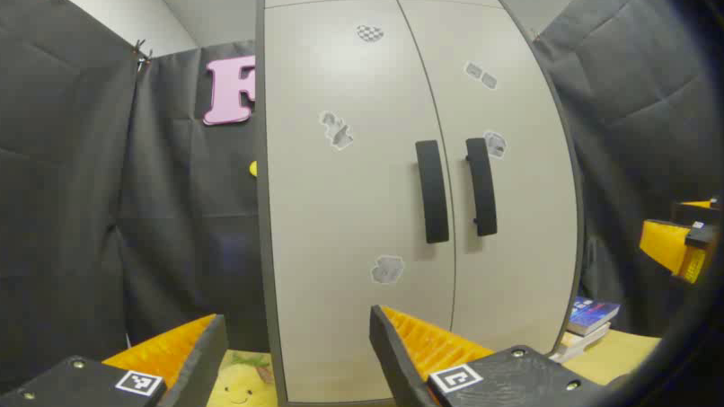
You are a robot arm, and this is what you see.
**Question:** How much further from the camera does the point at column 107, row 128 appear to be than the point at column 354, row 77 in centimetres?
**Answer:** That's about 29 cm.

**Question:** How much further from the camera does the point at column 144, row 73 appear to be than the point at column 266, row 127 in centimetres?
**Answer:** That's about 46 cm.

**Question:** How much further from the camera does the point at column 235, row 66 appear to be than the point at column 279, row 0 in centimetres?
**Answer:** That's about 53 cm.

